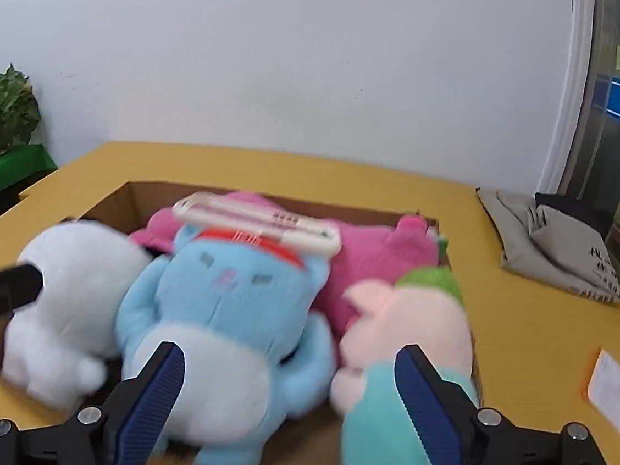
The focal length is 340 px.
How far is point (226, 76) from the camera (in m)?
0.784
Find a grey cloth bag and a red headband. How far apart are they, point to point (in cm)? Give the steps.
Grey cloth bag: at (550, 247), depth ≈ 47.3 cm
Red headband: at (217, 234), depth ≈ 26.1 cm
Offset in the image plane ≈ 52.3 cm
Depth offset = 47.3 − 26.1 = 21.2 cm
Straight-line distance = √(offset in the image plane² + depth offset²) = √(52.3² + 21.2²) = 56.4 cm
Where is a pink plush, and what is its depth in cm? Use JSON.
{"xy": [397, 316], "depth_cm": 22.8}
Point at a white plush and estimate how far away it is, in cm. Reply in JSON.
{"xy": [59, 339], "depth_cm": 22.7}
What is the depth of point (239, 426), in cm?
20.4
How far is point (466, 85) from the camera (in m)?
0.673
